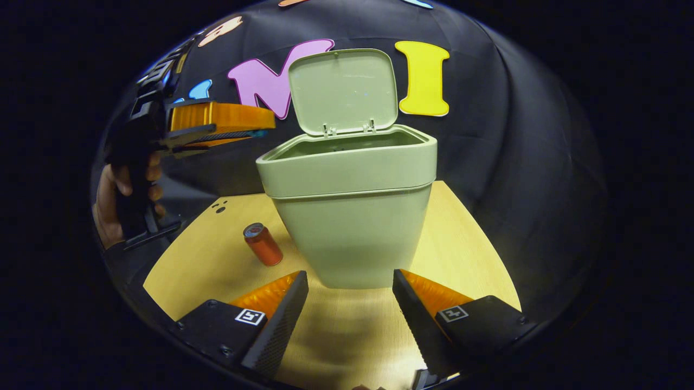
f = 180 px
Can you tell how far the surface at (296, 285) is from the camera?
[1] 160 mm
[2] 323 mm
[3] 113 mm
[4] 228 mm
3
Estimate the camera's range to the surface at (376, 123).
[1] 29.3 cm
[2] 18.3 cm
1
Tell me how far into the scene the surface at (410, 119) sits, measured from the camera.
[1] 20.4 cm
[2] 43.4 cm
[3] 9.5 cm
2
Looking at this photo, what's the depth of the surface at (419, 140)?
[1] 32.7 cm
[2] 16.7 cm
2
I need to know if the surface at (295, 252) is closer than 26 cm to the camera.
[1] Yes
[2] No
2
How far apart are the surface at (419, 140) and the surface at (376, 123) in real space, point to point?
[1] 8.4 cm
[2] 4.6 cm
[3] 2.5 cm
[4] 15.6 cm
4
